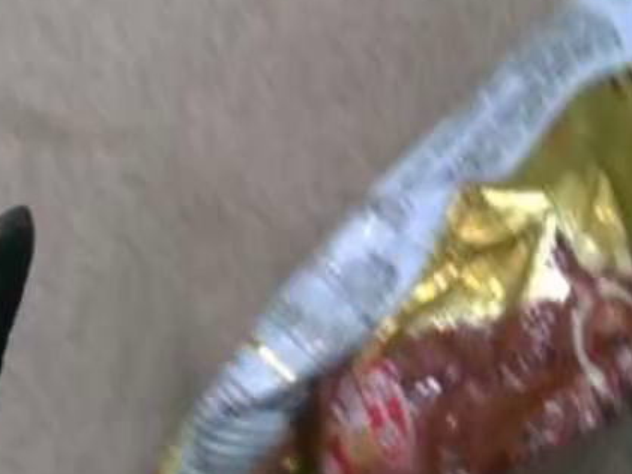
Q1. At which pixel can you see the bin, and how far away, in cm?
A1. no bin in view

